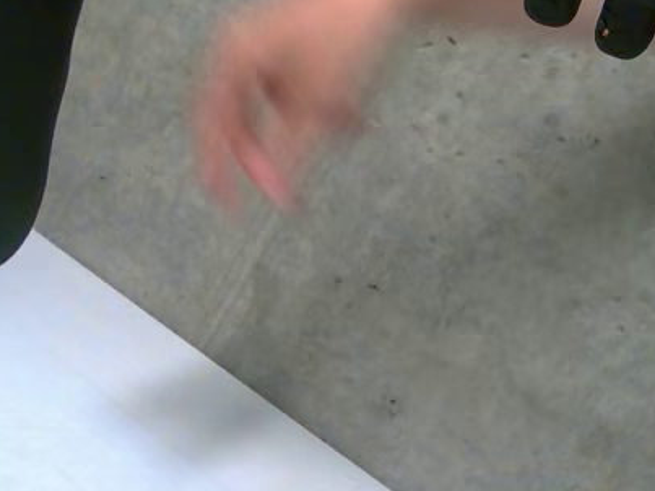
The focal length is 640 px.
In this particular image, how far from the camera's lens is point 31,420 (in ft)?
1.565

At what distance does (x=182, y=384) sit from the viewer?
641 millimetres

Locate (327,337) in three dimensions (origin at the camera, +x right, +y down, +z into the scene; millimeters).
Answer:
(1, 96, 687)

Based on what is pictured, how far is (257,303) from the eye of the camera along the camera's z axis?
0.710m

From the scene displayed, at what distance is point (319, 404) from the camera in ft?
2.272

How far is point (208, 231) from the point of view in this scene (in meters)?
0.726

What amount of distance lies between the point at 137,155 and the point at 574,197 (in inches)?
19.08

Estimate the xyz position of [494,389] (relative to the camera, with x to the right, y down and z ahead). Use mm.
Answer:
(165, 141, 635)

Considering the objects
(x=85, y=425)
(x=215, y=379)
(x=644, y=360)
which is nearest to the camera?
(x=85, y=425)

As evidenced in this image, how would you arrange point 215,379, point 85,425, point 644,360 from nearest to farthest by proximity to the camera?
point 85,425 < point 644,360 < point 215,379

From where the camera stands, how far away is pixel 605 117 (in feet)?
1.937

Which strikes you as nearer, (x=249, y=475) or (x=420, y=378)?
(x=249, y=475)

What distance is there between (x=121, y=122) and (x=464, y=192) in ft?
1.338

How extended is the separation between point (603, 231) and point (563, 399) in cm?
16.5

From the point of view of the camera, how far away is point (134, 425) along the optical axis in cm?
53.7

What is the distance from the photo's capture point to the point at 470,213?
2.081 feet

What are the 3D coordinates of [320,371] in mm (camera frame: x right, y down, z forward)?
(-6, 132, 690)

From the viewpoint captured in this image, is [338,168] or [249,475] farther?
[338,168]

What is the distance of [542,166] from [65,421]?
468 mm

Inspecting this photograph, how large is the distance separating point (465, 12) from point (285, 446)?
1.472 feet

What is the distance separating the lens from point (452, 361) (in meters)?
0.647

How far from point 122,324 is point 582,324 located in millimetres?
465

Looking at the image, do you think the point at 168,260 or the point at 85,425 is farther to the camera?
the point at 168,260
